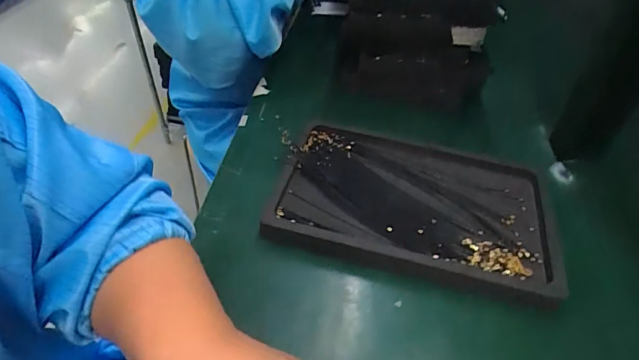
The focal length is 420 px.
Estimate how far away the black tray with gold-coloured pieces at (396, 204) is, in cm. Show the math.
Opposite edges: (264, 211), (568, 287)
True size ≈ 29.0 cm
Size in pixels = sqrt((568 - 264)^2 + (287 - 211)^2) = 313 px
Distance = focal length * true size / size in pixels = 420 * 29.0 / 313 = 38.9 cm
